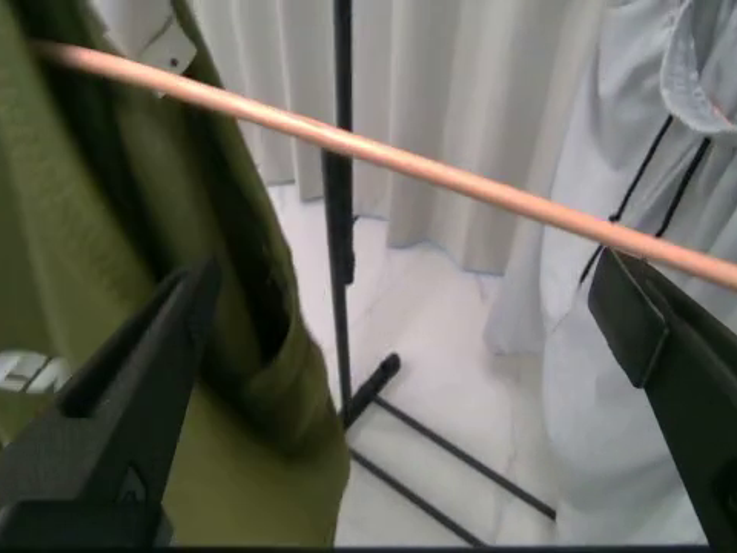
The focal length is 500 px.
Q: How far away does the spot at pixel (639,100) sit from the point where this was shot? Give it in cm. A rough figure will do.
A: 47 centimeters
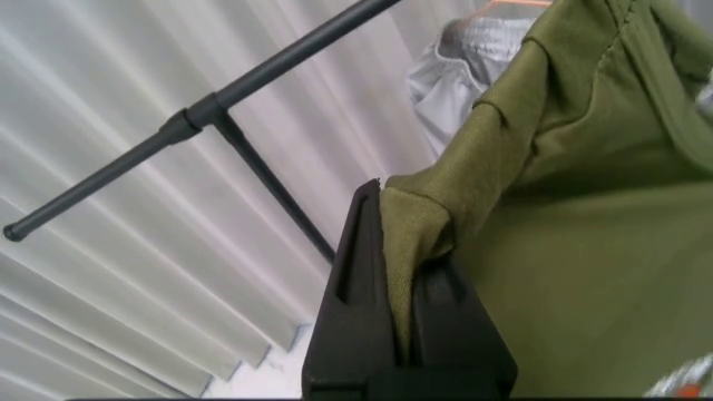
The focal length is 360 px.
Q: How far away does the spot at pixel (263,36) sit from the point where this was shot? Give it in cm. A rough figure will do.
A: 99 centimeters
